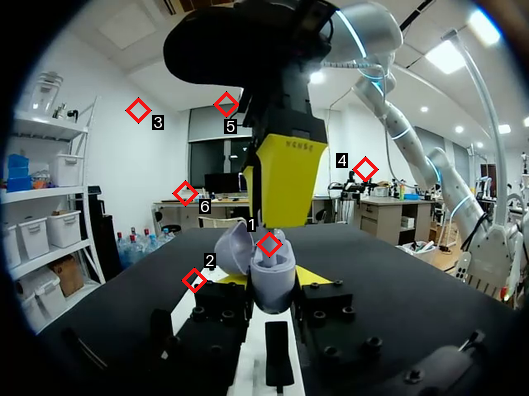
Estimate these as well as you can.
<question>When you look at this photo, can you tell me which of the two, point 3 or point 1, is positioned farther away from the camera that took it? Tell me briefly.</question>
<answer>Of point 3 and point 1, the one with the larger depth is point 3.</answer>
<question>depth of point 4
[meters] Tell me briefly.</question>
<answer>The distance between the lens and point 4 is 2.67 m.</answer>
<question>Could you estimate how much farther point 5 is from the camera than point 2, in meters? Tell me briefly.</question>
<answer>The extra depth of point 5 over point 2 is 2.55 m.</answer>
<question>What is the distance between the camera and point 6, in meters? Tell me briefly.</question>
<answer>The camera sees point 6 at a depth of 2.86 m.</answer>
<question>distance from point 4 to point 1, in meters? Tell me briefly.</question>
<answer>The 3D distance between point 4 and point 1 comes to 3.10 m.</answer>
